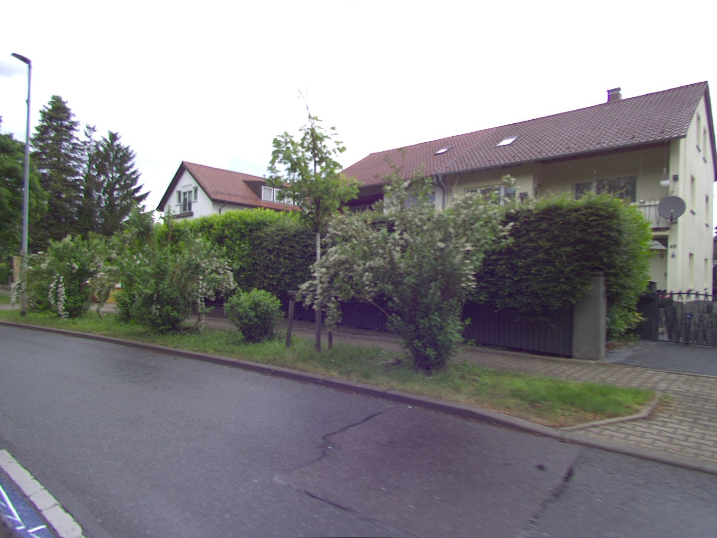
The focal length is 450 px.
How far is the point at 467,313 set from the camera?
6.12 meters

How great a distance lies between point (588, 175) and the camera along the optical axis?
57.3ft

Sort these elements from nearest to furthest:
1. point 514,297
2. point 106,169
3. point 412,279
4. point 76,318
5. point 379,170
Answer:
point 379,170, point 412,279, point 514,297, point 76,318, point 106,169

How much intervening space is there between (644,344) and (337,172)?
7.00 meters

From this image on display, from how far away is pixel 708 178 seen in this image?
20088mm

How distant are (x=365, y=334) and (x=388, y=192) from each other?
495 cm

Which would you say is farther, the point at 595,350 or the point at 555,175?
the point at 555,175

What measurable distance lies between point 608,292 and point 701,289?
405cm

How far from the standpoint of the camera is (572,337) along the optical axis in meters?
7.30

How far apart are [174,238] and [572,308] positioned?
13.2 metres

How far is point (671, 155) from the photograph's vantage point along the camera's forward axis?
15633 millimetres

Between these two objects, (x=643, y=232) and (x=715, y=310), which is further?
(x=715, y=310)

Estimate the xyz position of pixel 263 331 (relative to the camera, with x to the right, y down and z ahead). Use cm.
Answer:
(-187, 120, 878)

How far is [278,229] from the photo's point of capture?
12.1m

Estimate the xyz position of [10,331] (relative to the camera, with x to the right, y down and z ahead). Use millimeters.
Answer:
(-9526, 1651, 12175)

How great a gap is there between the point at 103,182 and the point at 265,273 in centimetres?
3944

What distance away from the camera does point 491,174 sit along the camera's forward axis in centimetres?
1894

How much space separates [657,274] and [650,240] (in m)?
0.77

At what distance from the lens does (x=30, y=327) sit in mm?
12522

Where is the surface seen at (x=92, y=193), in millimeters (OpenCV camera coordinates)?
(-23929, -6636, 39868)

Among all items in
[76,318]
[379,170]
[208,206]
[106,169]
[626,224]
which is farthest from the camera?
[106,169]

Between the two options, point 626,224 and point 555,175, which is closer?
point 626,224

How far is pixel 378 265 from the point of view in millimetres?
5493
